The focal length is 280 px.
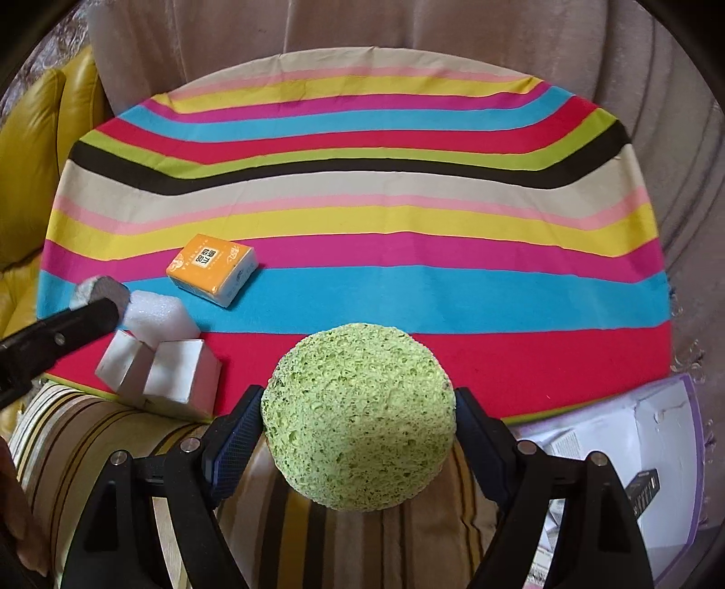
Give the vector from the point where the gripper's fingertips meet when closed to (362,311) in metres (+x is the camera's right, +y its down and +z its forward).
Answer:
(0.003, -0.038, 0.078)

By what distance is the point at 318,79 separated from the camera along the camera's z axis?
392mm

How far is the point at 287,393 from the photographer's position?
10.5 centimetres

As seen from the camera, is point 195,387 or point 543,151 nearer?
point 195,387

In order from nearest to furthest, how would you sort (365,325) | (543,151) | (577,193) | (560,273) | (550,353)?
(365,325) → (550,353) → (560,273) → (577,193) → (543,151)

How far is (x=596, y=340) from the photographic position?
183 millimetres

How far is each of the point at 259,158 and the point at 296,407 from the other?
405mm

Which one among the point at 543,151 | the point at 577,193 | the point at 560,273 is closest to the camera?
the point at 560,273

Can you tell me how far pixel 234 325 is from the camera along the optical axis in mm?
204

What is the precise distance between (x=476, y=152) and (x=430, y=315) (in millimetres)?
327

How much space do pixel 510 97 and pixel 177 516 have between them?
0.654m

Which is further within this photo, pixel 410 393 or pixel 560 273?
pixel 560 273

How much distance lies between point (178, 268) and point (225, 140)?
1.141ft

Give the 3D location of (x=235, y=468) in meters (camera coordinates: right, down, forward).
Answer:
(-0.040, 0.051, 0.076)

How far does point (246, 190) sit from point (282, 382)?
0.983ft

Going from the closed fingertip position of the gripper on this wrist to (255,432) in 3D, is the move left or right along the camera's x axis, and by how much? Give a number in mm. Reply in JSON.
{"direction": "left", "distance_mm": 41}

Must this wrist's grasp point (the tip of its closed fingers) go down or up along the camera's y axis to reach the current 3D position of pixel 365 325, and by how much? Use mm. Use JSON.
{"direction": "up", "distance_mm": 31}

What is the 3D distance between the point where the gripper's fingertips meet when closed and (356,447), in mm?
38

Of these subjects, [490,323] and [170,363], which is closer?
[170,363]

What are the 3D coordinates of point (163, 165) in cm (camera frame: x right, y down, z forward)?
(-31.5, -24.2, 32.7)

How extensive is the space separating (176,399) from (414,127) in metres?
0.495

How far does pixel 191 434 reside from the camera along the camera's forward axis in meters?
0.136

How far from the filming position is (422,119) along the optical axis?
398 mm

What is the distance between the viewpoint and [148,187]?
31.2cm

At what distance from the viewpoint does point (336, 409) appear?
0.326ft

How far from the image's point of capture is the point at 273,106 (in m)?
0.415

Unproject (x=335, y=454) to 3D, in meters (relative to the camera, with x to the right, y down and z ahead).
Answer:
(-0.008, 0.051, 0.092)
